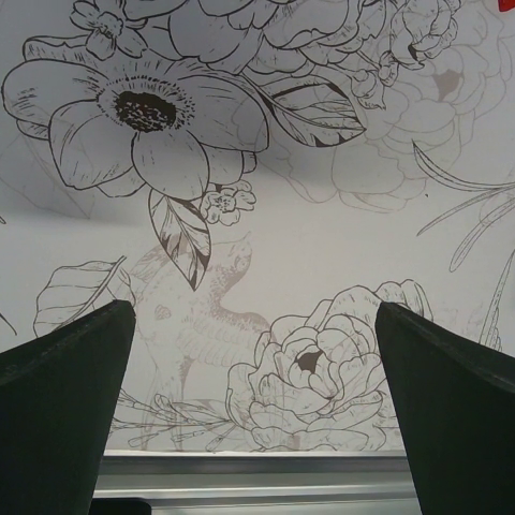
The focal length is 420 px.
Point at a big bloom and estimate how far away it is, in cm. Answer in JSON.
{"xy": [170, 126], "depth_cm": 16.8}
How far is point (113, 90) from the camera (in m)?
0.159
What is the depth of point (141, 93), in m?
0.161
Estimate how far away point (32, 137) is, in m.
0.160
